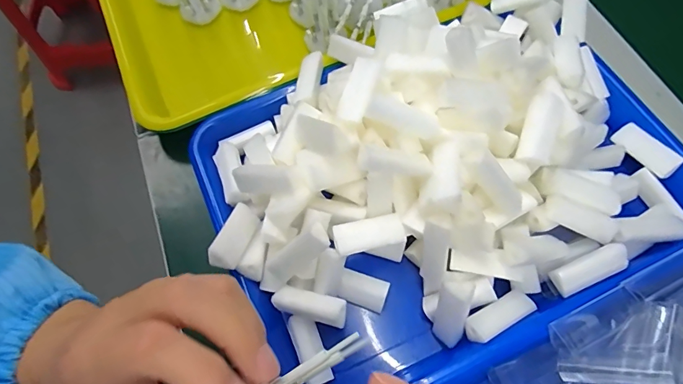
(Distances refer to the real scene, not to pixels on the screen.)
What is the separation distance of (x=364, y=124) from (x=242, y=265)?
0.123 m

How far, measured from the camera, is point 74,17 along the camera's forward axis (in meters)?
1.243

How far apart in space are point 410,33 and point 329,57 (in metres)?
0.073

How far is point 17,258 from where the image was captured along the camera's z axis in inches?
10.07

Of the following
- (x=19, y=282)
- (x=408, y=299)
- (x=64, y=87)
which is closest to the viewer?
(x=19, y=282)

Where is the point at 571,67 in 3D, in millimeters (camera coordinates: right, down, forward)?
(170, -92, 312)

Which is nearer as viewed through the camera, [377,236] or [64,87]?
[377,236]

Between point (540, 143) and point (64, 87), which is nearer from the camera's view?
point (540, 143)

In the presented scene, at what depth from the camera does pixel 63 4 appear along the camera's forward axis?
1.250 meters

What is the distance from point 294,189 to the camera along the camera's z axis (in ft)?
0.920

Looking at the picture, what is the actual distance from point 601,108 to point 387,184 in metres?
0.187

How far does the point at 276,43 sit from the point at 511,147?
0.279 meters

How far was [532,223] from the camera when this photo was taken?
289 millimetres

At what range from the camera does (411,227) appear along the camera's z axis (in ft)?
0.906

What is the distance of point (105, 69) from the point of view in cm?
114.5

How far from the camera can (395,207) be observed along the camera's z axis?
293 mm

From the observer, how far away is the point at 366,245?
27.6cm

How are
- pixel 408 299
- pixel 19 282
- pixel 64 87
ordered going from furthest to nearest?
pixel 64 87 → pixel 408 299 → pixel 19 282

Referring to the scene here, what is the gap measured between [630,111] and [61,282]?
0.421m

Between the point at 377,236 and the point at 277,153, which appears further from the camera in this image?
the point at 277,153

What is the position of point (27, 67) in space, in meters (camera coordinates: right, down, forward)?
(-0.936, -0.372, 1.262)

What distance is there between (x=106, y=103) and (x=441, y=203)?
4.161ft

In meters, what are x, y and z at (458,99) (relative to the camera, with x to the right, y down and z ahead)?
(0.077, -0.061, 0.279)
